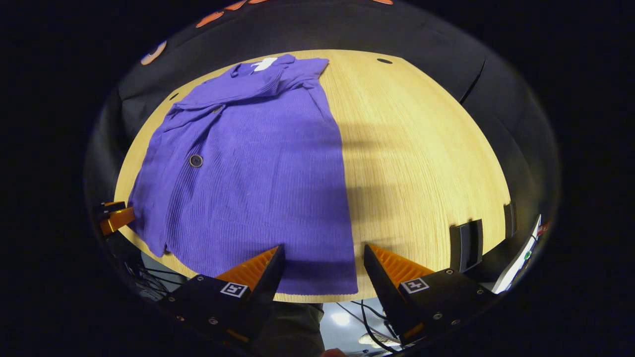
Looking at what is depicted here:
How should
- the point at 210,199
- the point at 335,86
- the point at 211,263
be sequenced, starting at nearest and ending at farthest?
1. the point at 211,263
2. the point at 210,199
3. the point at 335,86

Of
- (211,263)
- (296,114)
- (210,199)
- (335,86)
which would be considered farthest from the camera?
(335,86)

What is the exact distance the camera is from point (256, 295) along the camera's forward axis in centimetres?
6.7

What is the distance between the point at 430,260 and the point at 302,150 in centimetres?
21.6

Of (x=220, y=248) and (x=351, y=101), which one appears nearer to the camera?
(x=220, y=248)

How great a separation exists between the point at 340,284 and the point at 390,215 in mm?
96

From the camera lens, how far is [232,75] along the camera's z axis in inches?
11.80

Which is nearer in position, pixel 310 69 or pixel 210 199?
pixel 210 199

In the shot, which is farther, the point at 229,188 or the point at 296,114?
the point at 296,114

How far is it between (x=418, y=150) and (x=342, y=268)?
194 millimetres

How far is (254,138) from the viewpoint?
18.8cm

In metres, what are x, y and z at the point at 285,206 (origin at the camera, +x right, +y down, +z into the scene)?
(-0.033, 0.026, 0.157)

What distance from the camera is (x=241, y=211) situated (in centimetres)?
15.2

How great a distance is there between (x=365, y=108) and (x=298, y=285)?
280mm

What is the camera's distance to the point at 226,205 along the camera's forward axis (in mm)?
154

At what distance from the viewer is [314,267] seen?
0.442ft

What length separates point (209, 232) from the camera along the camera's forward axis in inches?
5.48

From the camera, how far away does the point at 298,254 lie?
13.9 cm

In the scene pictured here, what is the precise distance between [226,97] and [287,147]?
178 millimetres

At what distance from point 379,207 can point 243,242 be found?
146mm

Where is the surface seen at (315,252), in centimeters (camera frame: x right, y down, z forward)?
(-0.3, 7.5, 14.0)

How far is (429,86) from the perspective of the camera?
275 millimetres

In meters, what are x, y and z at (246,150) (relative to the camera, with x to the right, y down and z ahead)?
(-0.090, -0.047, 0.181)
